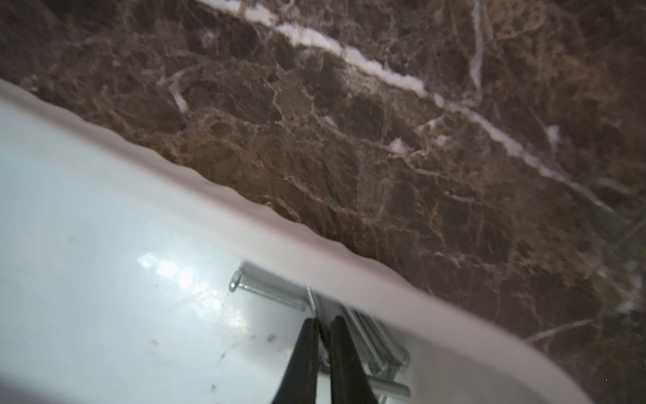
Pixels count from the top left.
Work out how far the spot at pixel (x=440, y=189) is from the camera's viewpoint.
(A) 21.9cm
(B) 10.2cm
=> (B) 10.2cm
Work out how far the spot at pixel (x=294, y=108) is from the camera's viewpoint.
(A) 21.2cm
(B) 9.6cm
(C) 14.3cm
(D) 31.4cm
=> (B) 9.6cm
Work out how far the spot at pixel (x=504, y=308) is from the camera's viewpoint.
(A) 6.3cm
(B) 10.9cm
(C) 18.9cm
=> (B) 10.9cm
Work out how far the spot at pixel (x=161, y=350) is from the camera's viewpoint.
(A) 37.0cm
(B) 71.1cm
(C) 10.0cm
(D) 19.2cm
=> (C) 10.0cm
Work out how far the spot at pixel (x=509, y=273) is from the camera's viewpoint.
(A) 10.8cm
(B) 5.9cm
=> (A) 10.8cm
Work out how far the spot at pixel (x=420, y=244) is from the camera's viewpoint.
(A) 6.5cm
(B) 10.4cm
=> (B) 10.4cm
